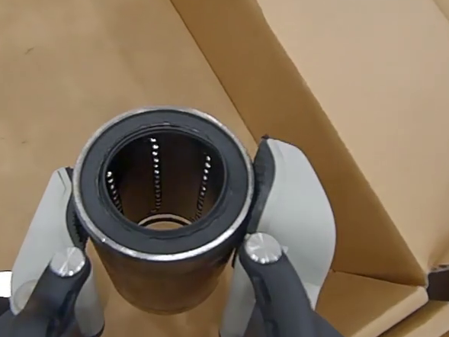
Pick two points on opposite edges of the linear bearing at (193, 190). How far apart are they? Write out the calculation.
True size ≈ 5.1 cm
Endpoints: (95, 244), (251, 160)
Apparent size = √((251 − 95)² + (244 − 160)²) = 177 px
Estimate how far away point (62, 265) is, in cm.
8.8
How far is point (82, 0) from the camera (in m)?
0.23
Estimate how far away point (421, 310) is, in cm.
13.6
